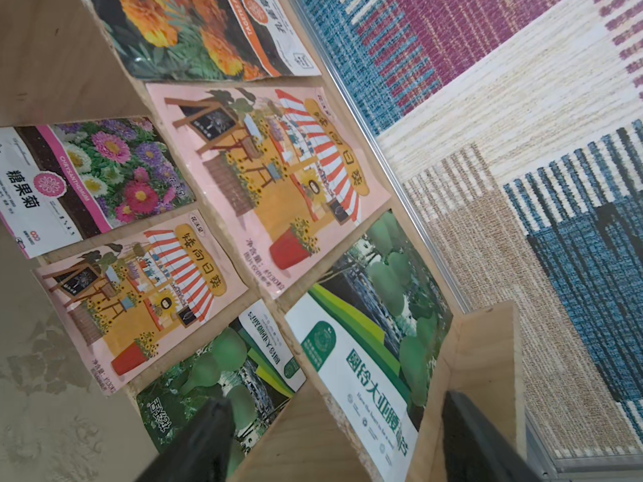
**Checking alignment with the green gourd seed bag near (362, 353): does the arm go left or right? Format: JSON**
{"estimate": "right"}

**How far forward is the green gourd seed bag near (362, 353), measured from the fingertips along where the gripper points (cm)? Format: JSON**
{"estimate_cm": 8}

